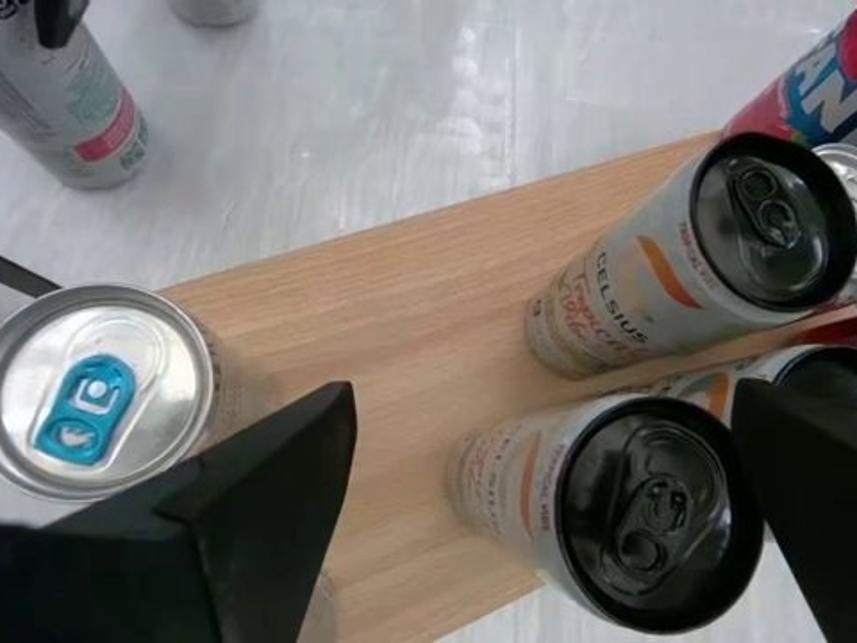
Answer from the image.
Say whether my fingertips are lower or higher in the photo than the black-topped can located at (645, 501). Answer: higher
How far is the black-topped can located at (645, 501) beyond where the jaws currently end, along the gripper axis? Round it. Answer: 0.02 m
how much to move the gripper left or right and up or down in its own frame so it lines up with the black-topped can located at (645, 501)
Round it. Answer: 0.03 m to the right, 0.04 m down
